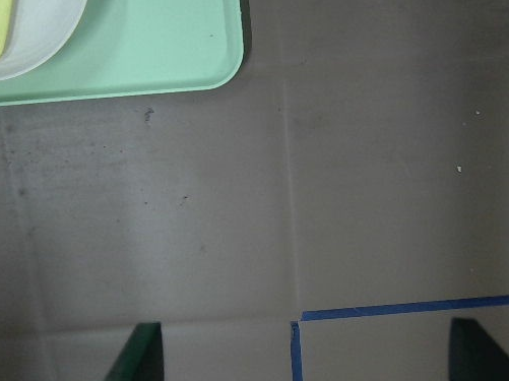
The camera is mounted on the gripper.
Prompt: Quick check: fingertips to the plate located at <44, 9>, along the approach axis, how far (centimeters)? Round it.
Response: 26 cm

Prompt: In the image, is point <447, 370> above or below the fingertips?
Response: below

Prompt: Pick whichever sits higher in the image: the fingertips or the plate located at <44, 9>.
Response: the plate located at <44, 9>

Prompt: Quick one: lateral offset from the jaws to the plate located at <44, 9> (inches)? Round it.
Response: left 8 in

